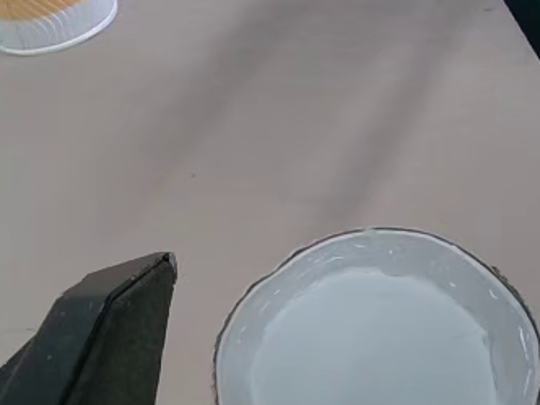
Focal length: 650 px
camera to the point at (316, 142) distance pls about 26.5 cm
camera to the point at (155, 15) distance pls about 35.6 cm
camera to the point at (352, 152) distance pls about 25.8 cm
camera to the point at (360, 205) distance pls about 23.7 cm
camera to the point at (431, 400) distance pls about 9.1 cm
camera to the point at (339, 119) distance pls about 27.3 cm
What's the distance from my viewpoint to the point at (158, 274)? about 10.0 cm
